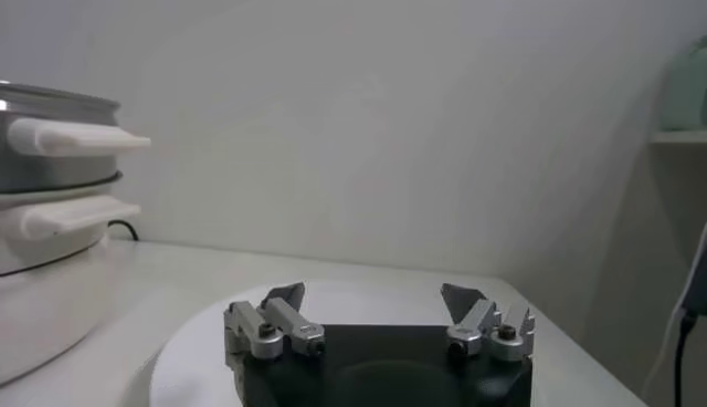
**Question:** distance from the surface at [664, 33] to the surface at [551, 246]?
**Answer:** 380 millimeters.

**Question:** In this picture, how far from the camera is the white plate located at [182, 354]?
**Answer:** 293 millimeters.

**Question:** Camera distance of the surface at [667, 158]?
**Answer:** 612 millimeters.

